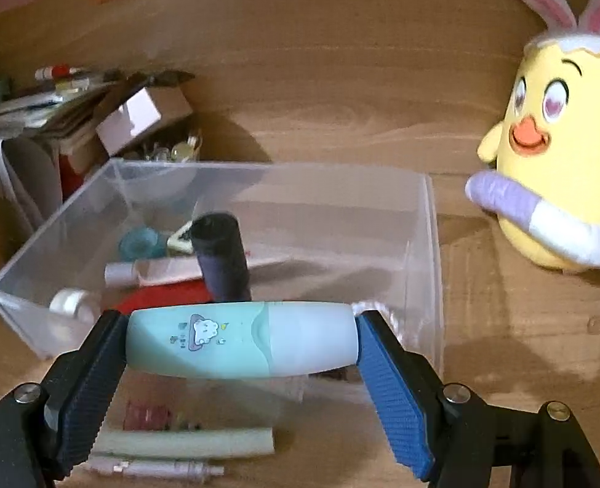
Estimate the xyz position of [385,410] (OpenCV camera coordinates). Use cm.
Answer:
(2.3, 4.2, 8.9)

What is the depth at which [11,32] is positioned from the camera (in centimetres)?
31.8

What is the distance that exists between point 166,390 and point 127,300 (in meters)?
0.07

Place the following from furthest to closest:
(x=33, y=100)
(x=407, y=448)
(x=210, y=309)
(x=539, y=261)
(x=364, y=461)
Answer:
(x=33, y=100) > (x=539, y=261) > (x=364, y=461) > (x=210, y=309) > (x=407, y=448)

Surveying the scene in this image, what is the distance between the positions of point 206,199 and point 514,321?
0.25 meters

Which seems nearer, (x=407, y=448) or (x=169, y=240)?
(x=407, y=448)

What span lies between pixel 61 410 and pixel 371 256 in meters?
0.26

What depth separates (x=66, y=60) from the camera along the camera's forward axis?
343mm

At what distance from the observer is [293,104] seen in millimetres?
356

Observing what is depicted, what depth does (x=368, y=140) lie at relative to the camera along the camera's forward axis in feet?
1.20

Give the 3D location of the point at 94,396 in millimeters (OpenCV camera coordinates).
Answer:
(-48, 38, 78)

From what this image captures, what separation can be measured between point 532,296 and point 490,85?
193 mm

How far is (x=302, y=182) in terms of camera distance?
0.874 ft

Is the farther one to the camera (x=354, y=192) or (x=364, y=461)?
(x=354, y=192)

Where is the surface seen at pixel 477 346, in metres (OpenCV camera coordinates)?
(0.119, 0.067, 0.226)

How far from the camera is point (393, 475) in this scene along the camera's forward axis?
0.17 meters

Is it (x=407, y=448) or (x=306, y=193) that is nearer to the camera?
(x=407, y=448)

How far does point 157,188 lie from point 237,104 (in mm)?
129

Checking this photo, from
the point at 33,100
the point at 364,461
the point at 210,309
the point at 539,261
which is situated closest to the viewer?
the point at 210,309

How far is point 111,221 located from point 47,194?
0.09 m

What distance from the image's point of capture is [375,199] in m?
0.26

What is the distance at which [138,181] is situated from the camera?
0.30 m

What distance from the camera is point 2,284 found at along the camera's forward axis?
0.19m
